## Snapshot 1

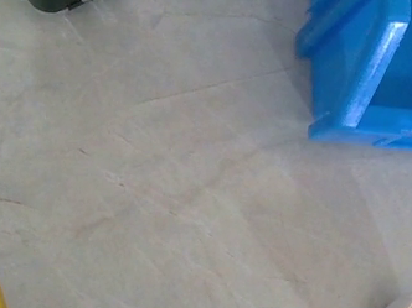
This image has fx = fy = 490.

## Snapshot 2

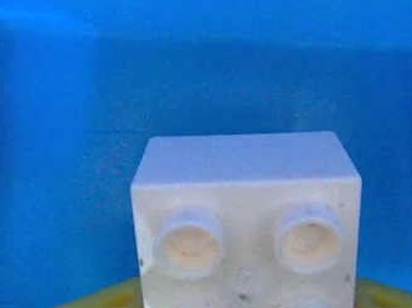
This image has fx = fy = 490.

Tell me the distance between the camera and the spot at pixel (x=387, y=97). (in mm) Its depth is about 122 mm.
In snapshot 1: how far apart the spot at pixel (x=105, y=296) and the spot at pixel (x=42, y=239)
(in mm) About 44 mm apart.
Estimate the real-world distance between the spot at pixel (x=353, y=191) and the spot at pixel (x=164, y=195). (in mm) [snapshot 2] About 28 mm.
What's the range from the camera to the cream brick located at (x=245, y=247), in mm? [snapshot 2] 74 mm from the camera.
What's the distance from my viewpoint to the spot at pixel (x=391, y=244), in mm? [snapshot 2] I'd say 123 mm.
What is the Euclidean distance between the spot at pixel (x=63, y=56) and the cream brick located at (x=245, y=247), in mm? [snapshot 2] Estimated: 76 mm.
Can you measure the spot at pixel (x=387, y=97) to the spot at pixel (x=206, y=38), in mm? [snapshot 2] That's roughly 49 mm.
